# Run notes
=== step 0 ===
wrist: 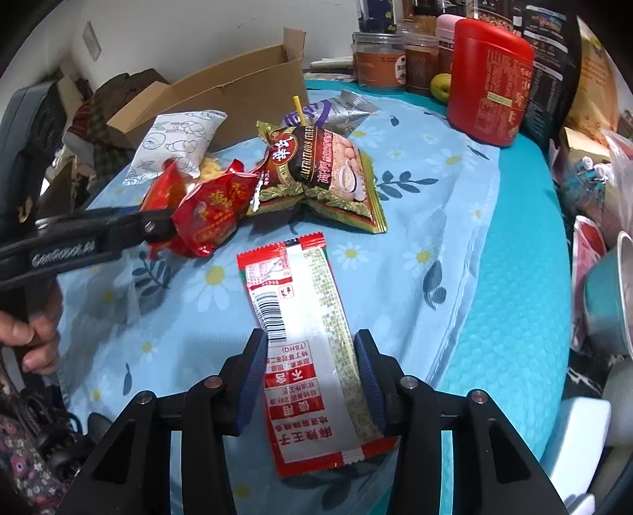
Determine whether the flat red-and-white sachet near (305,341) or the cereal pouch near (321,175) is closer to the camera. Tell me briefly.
It's the flat red-and-white sachet.
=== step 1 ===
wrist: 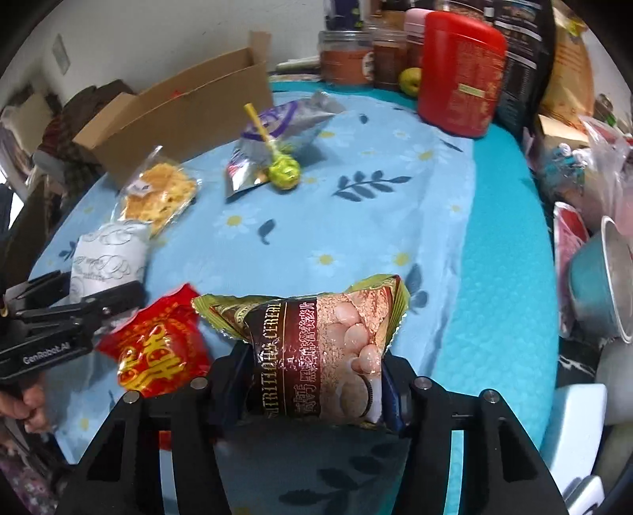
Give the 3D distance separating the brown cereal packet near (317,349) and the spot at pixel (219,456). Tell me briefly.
Around 3.5 inches.
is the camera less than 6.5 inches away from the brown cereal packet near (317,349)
Yes.
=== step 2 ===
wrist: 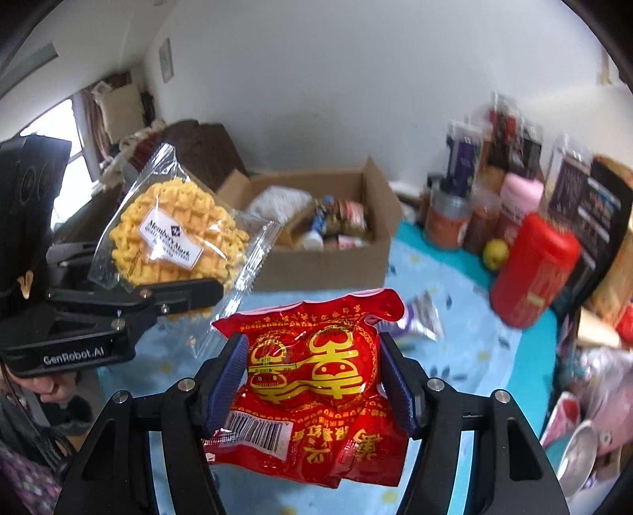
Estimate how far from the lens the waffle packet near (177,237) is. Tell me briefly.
Depth: 4.8 inches.
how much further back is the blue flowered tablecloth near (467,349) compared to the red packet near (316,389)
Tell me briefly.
6.3 inches.
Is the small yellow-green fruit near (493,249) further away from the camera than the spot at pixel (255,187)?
No.
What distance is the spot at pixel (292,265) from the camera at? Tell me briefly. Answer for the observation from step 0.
It's 5.7 inches away.
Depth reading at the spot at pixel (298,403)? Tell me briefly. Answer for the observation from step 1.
Around 3.2 inches.
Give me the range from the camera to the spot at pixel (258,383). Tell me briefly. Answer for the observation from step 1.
The spot at pixel (258,383) sits about 3.3 inches away.
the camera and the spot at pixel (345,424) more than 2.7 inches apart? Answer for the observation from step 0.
Yes.
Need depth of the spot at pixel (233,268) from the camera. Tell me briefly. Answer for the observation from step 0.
It's about 6.5 inches away.
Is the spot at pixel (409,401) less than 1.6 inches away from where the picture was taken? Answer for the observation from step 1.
No.
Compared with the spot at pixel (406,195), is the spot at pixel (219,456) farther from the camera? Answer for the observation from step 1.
No.
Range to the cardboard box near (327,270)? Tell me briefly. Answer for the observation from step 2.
The depth is 12.2 inches.
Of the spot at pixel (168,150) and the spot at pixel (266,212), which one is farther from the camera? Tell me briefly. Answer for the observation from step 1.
It's the spot at pixel (168,150).
